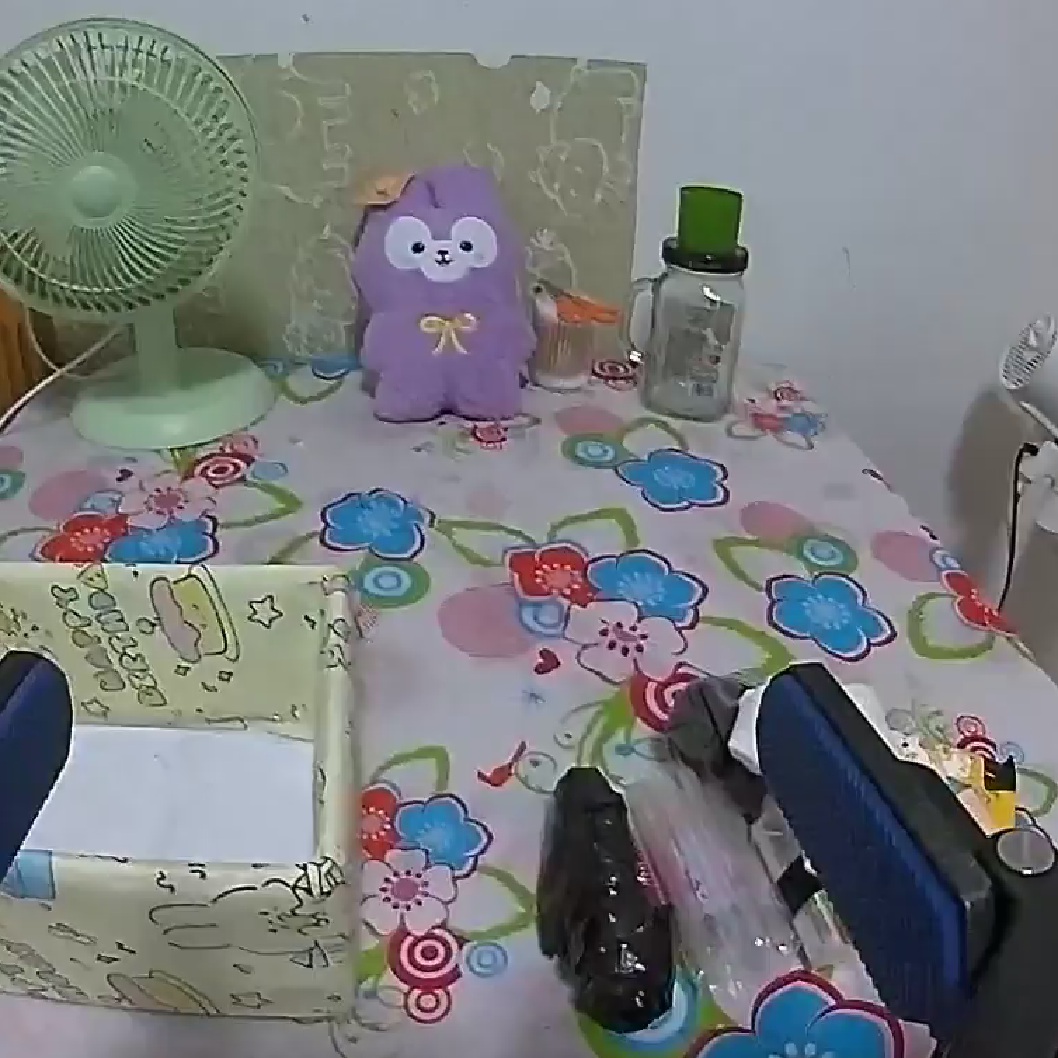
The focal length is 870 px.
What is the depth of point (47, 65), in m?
0.474
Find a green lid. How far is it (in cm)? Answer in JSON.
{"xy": [709, 218], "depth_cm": 62.9}
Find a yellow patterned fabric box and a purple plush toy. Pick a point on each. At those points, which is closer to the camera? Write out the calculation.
Yellow patterned fabric box: pixel (218, 648), depth ≈ 36.1 cm
Purple plush toy: pixel (437, 256), depth ≈ 67.6 cm
Compare the depths: 36.1 < 67.6
Answer: yellow patterned fabric box
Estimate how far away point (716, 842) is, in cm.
33.8
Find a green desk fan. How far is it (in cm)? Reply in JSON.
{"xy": [101, 155], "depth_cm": 50.2}
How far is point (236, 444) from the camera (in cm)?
65.3
